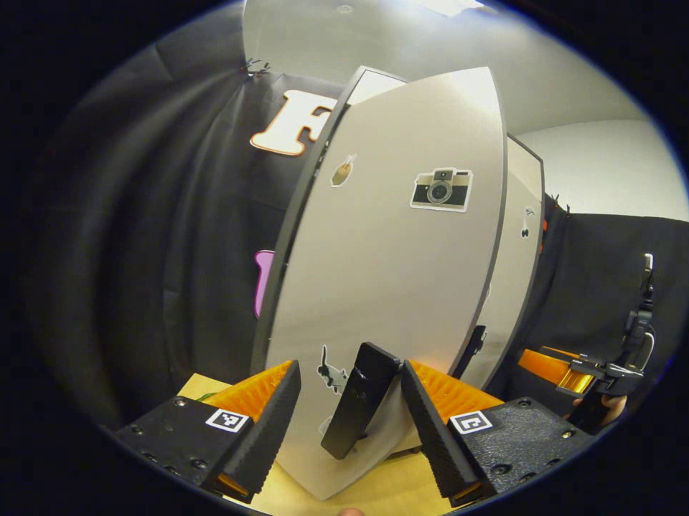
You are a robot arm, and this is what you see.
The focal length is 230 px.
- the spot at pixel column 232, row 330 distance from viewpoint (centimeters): 63.1
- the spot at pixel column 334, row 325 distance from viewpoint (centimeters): 20.7
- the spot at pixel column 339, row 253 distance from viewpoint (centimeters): 22.5
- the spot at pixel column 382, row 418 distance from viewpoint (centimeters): 13.5
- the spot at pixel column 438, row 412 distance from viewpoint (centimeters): 7.6
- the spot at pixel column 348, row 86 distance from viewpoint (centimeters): 31.3
